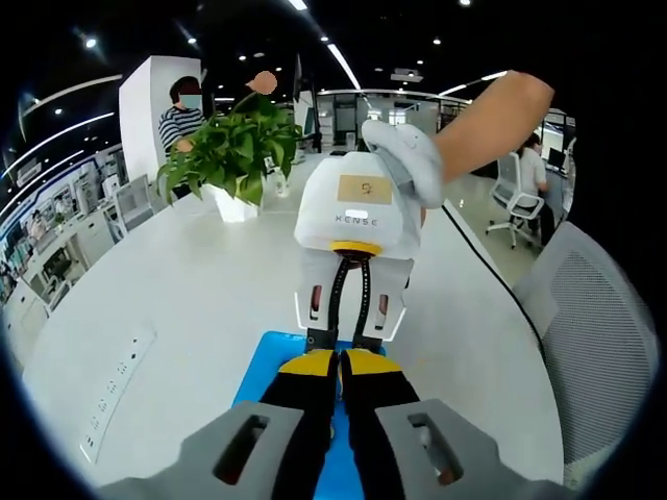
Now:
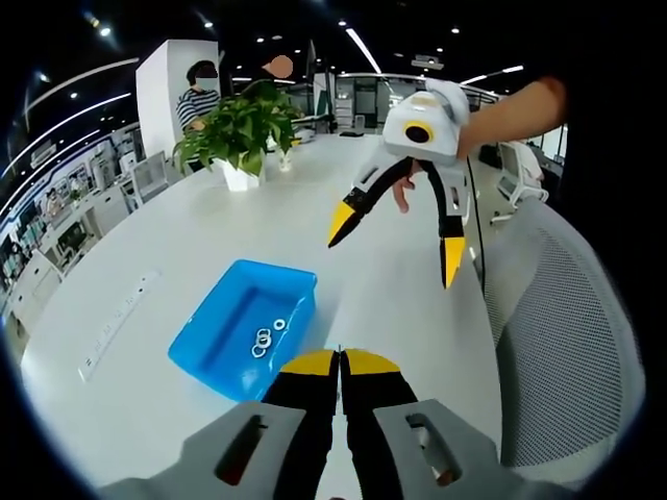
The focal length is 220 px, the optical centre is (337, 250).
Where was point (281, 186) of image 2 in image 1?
[281, 216]
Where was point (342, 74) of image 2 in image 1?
[322, 91]
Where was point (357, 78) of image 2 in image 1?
[337, 95]
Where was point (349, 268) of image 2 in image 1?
hidden
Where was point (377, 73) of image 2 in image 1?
[356, 89]
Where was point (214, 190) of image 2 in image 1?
[205, 220]
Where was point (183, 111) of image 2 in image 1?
[166, 131]
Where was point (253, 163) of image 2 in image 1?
[252, 189]
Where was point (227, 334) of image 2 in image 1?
hidden
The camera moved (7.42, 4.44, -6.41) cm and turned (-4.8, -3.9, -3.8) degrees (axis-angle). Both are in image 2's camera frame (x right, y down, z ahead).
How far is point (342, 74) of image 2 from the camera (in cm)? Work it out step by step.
In image 1: (322, 91)
Lens distortion: too large to triangulate
Estimated depth ≈ 430.8 cm
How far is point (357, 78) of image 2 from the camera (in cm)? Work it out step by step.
In image 1: (337, 95)
Lens distortion: too large to triangulate
Estimated depth ≈ 435.4 cm
